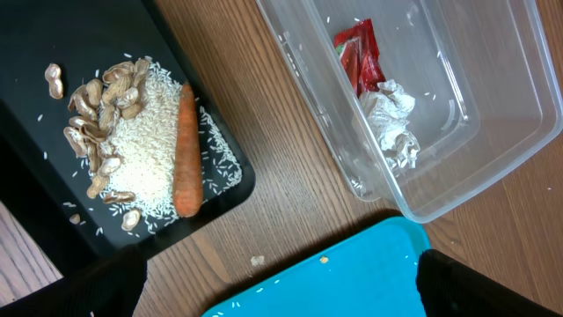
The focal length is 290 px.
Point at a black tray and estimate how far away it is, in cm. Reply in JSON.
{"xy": [73, 33], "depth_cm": 25.3}
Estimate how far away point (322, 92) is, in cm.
30.6
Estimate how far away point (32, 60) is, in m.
0.249
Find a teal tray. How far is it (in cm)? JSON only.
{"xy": [362, 284], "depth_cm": 35.4}
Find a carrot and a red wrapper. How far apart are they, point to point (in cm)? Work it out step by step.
Carrot: pixel (188, 179), depth ≈ 26.4 cm
Red wrapper: pixel (354, 40), depth ≈ 29.0 cm
Difference across the image ≈ 21.3 cm
Depth difference = 29.0 - 26.4 = 2.6 cm
Distance = sqrt(difference across the image^2 + depth difference^2) = sqrt(21.3^2 + 2.6^2) = 21.5 cm
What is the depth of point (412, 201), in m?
0.259
